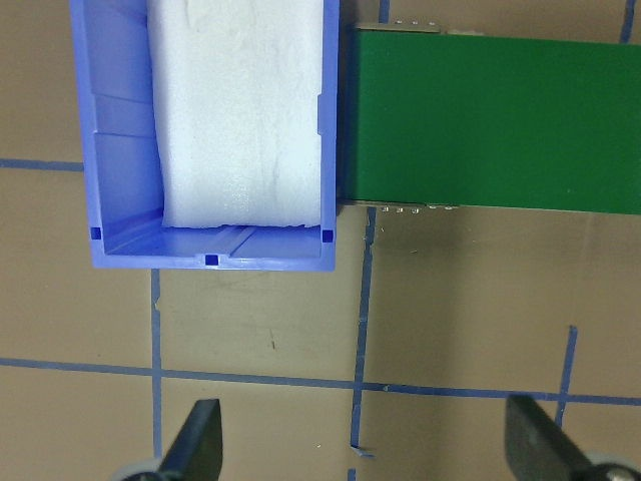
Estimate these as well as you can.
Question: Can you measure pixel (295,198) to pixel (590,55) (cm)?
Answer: about 29.6 centimeters

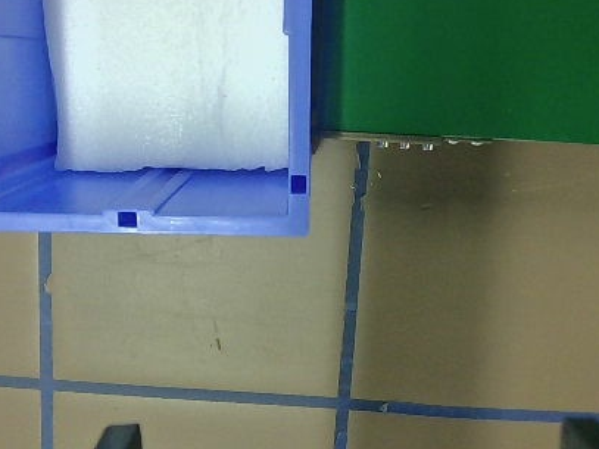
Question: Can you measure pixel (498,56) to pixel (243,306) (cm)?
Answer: about 26.5 centimeters

